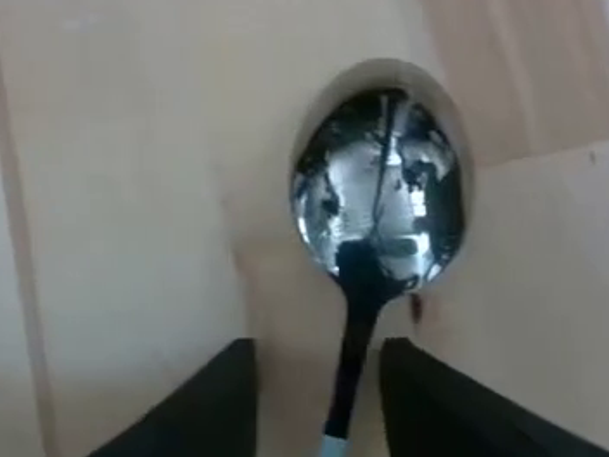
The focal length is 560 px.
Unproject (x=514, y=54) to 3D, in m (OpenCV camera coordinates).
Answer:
(0.042, -0.035, 0.120)

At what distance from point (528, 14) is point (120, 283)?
0.099 m

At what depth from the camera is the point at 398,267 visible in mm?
98

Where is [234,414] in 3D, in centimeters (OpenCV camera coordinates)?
(-1.0, 2.6, 7.6)

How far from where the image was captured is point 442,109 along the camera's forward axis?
111 mm

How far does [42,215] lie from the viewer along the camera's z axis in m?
0.107

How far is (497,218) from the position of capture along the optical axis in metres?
0.114

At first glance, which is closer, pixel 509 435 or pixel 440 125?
pixel 509 435

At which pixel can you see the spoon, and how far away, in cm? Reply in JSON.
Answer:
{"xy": [378, 184], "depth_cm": 9.9}

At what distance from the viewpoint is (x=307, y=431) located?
10.3 cm

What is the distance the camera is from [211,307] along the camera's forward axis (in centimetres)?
10.6

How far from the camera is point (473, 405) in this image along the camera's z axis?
0.248 feet

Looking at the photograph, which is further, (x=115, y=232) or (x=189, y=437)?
(x=115, y=232)

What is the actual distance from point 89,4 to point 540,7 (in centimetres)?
9.3

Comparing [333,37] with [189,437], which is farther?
[333,37]

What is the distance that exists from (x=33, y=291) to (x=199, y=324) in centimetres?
3.3

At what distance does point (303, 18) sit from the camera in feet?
0.387

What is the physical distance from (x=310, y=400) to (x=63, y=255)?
5.5cm
